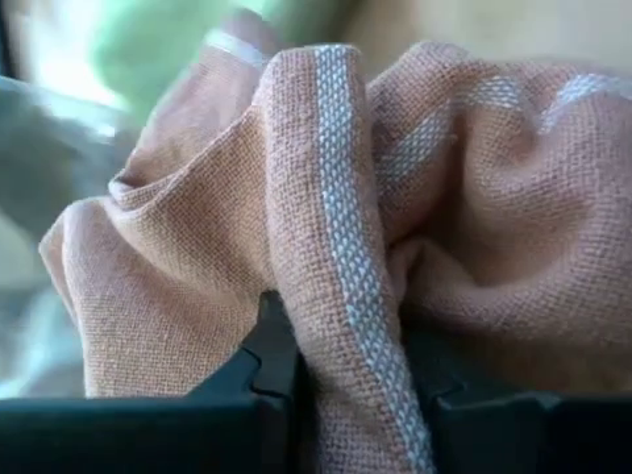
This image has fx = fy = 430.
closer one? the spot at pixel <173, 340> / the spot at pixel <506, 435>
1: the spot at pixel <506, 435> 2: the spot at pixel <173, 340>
1
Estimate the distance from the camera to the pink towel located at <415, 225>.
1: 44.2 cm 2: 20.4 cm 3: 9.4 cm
3
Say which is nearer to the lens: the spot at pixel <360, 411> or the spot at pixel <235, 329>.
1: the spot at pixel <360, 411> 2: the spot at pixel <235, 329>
1
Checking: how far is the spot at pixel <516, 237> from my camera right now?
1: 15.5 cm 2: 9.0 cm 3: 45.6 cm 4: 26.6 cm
2
